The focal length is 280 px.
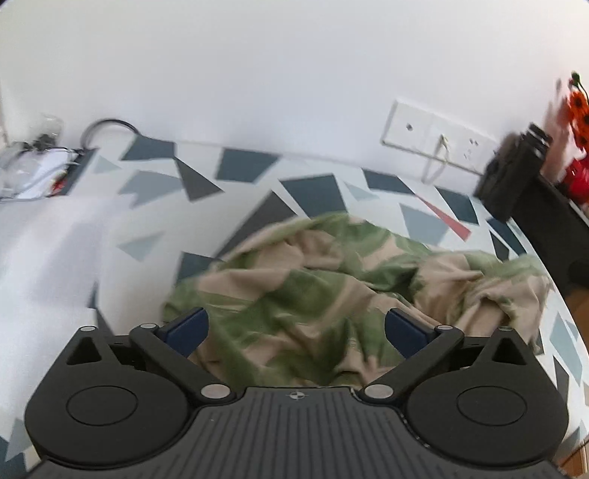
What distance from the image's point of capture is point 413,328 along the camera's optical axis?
104 millimetres

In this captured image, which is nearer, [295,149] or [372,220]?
[372,220]

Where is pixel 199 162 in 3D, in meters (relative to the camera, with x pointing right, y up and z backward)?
(-0.155, 0.127, -0.426)

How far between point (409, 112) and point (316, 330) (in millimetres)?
444

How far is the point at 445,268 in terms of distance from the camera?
26.9cm

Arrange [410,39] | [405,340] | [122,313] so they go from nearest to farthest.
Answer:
1. [405,340]
2. [122,313]
3. [410,39]

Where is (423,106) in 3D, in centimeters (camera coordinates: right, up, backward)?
(24.5, 25.3, -44.5)

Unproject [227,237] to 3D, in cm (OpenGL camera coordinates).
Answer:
(-7.9, 0.3, -32.2)

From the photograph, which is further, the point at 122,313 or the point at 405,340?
the point at 122,313

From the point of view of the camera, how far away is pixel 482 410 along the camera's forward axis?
0.044 metres

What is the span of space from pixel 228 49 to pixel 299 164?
240 millimetres

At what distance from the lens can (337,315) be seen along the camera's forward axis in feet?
0.691

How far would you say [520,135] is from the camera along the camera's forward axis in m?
0.431

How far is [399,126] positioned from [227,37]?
34.7cm

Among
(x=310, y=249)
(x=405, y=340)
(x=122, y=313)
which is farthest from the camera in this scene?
(x=310, y=249)

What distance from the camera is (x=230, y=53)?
0.374 m

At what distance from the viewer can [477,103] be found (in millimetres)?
432

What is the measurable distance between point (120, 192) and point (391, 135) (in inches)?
18.77

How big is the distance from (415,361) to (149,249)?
290 mm

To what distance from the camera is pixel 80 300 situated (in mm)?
215

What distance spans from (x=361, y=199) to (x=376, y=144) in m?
0.143

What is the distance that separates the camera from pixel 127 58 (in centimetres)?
35.0

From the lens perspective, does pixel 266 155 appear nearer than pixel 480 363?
No
